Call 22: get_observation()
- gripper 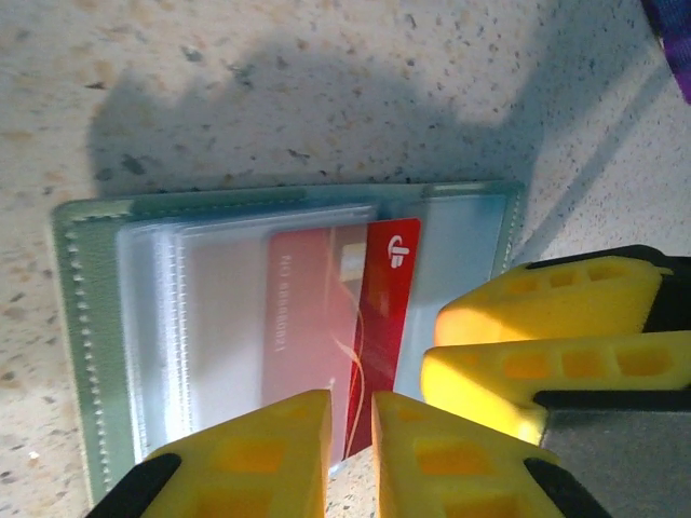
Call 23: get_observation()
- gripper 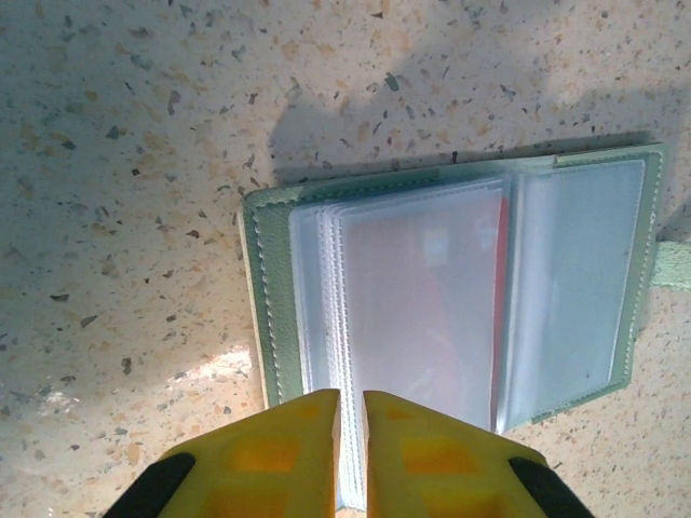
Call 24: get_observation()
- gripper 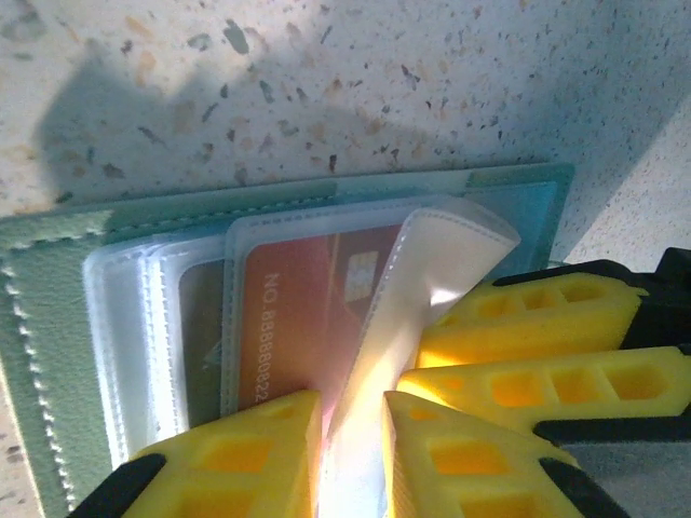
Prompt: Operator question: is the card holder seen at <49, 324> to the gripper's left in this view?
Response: Yes

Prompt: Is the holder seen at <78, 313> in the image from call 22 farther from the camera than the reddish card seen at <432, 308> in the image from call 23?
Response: No

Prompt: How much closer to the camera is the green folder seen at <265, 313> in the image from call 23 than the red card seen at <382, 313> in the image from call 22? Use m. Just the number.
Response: 0.026

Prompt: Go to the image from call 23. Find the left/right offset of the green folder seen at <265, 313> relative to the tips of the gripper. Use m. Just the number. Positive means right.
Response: -0.023

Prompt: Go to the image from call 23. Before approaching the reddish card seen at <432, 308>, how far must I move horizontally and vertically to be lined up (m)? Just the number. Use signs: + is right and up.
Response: [0.024, 0.002]

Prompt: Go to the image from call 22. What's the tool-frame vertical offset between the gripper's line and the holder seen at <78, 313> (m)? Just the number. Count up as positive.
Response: 0.021

